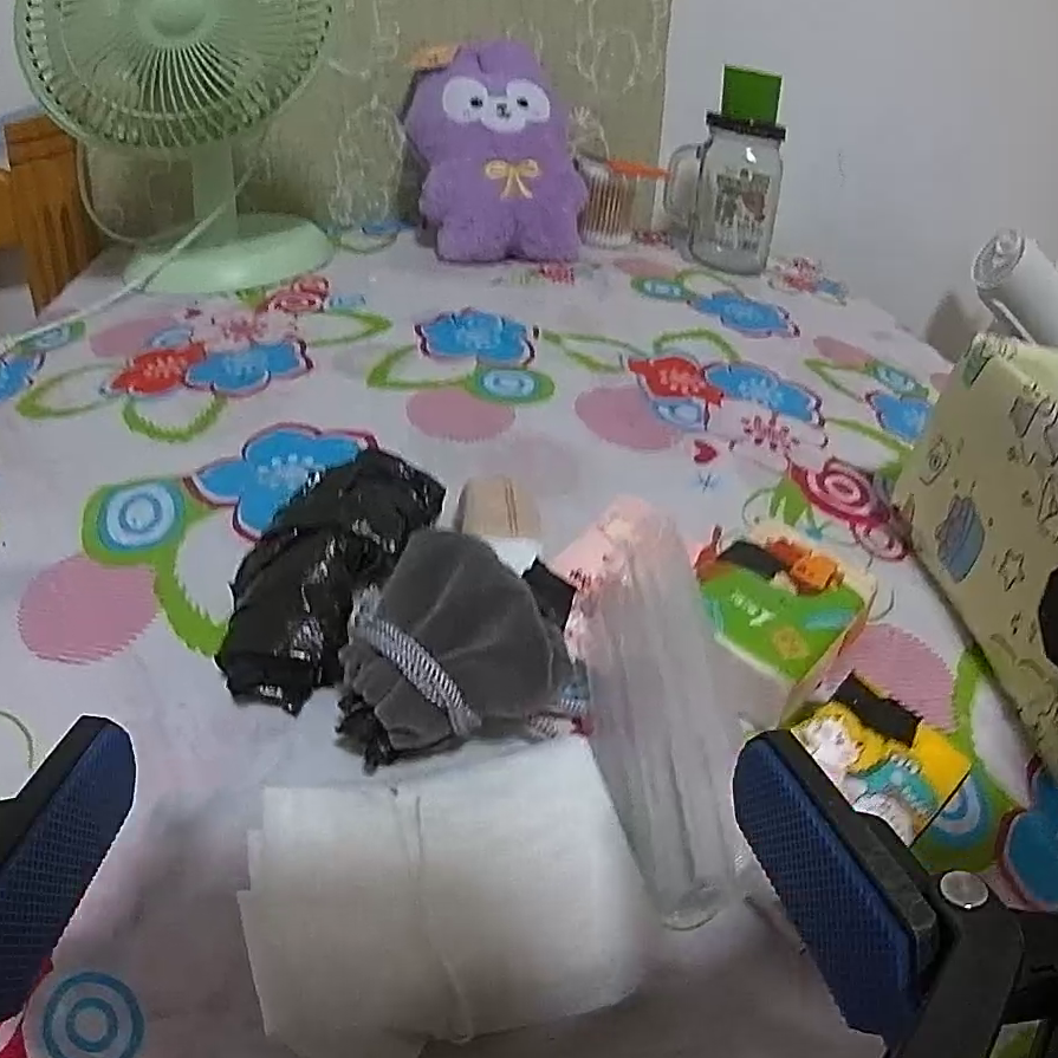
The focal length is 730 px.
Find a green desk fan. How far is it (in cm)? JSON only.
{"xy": [175, 7], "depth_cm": 34.1}
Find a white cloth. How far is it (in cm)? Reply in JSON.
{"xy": [478, 899], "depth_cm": 14.0}
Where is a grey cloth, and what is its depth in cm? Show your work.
Position in the image: (445, 653)
Edges: (341, 666), (538, 606)
Size in pixels = √((538 − 341)² + (666 − 606)²) = 206 px
Actual size ≈ 5.4 cm
Distance from the camera = focal length × actual size / size in pixels = 730 × 5.4 / 206 = 19.1 cm
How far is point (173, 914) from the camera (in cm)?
15.7
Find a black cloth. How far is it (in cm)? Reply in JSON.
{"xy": [333, 540], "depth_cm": 22.4}
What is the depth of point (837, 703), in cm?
18.3
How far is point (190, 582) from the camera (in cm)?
25.8
